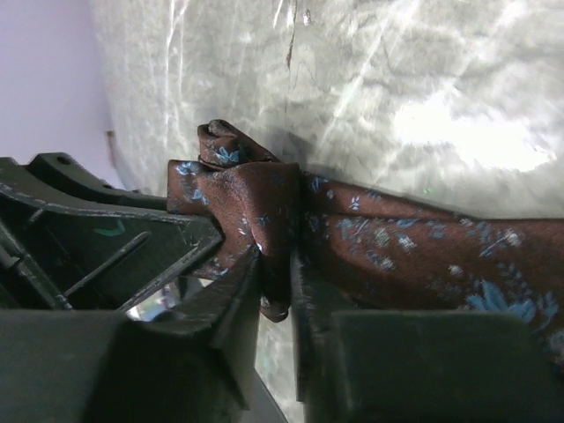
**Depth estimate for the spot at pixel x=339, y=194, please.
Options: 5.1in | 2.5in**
5.1in

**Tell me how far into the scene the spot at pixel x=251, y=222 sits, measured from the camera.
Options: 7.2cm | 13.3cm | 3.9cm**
13.3cm

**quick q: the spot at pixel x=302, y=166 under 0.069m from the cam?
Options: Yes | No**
No

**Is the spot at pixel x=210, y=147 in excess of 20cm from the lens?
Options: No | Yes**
No

